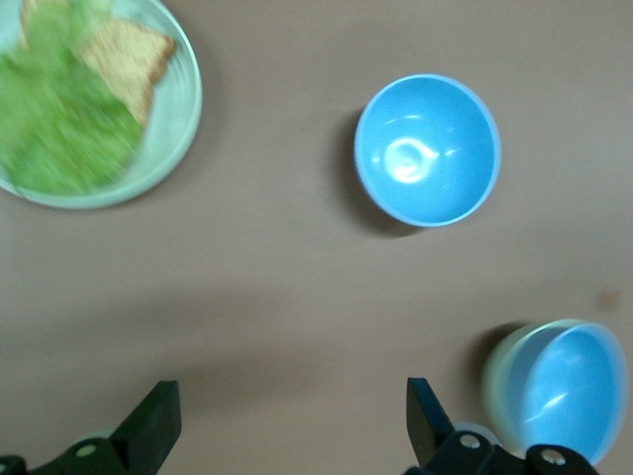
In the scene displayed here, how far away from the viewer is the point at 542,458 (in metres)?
0.10

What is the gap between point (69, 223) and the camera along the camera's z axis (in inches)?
13.13

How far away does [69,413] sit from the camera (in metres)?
0.33

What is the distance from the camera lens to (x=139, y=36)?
0.32 meters

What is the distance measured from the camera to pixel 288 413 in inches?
14.48

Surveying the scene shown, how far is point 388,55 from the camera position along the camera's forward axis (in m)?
0.39

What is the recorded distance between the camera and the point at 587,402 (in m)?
0.38

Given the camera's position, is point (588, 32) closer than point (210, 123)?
No

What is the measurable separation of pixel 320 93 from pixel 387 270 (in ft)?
0.61

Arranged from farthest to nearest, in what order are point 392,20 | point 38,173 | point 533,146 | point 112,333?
point 533,146
point 392,20
point 112,333
point 38,173

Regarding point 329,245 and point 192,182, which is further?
point 329,245

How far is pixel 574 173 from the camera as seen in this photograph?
0.42 metres

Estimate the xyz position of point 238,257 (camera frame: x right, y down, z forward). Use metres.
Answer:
(-0.076, 0.015, 0.359)

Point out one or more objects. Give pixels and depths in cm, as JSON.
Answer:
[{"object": "green bowl", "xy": [497, 381], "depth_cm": 35.8}, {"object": "nested blue bowl", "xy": [569, 392], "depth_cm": 39.3}, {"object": "lone blue bowl", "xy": [426, 149], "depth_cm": 38.0}]

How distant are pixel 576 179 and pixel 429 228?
0.18 m

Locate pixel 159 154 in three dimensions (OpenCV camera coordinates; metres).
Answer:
(-0.138, -0.075, 0.329)

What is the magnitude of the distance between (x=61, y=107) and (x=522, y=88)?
1.452 ft

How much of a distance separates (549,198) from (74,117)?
18.28 inches
